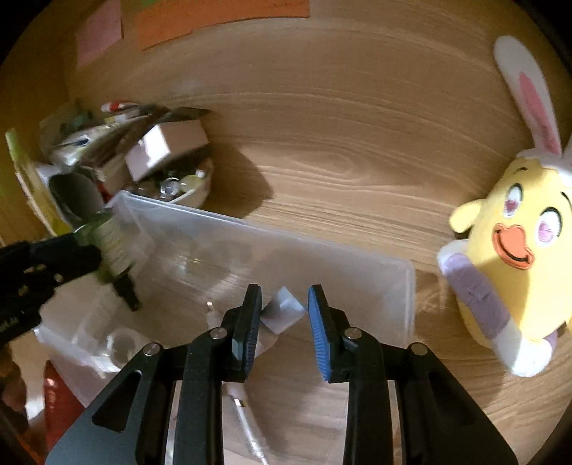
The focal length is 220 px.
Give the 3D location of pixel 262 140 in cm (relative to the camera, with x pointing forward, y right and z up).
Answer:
(22.2, -2.1, 10.5)

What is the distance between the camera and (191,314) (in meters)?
0.176

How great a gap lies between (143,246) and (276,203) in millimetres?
169

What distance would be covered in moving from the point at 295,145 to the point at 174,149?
0.404 ft

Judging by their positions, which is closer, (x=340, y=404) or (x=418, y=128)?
(x=340, y=404)

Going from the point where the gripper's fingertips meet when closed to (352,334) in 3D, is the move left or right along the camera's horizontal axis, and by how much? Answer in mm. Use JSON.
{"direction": "right", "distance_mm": 26}

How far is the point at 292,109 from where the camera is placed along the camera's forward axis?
0.615ft

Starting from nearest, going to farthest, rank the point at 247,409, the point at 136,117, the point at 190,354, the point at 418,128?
the point at 190,354 < the point at 247,409 < the point at 418,128 < the point at 136,117

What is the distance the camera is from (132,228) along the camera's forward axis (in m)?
0.195

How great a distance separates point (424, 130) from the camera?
15.7cm

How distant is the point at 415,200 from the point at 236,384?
0.812ft

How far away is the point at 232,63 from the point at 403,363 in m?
0.256

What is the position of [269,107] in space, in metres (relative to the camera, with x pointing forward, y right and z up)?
(0.192, -0.013, 0.129)

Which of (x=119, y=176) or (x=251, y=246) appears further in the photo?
(x=119, y=176)

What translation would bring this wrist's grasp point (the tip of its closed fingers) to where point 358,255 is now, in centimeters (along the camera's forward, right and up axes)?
(0.1, 4.6, 2.5)

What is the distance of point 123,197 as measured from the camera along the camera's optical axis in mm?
173

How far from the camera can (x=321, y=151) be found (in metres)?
0.212

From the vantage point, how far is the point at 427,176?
0.189m

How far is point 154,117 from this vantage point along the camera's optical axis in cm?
17.7

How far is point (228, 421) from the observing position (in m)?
0.116

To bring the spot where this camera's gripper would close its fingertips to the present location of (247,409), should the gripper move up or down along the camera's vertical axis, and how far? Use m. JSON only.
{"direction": "down", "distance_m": 0.081}

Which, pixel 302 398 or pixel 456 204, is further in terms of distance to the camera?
pixel 456 204

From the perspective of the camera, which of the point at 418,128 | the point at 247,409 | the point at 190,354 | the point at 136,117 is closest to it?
the point at 190,354

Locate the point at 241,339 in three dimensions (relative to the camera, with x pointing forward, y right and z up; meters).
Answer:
(0.076, -0.015, -0.038)

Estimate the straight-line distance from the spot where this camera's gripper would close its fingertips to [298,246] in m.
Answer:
0.035

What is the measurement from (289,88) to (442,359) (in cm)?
28.5
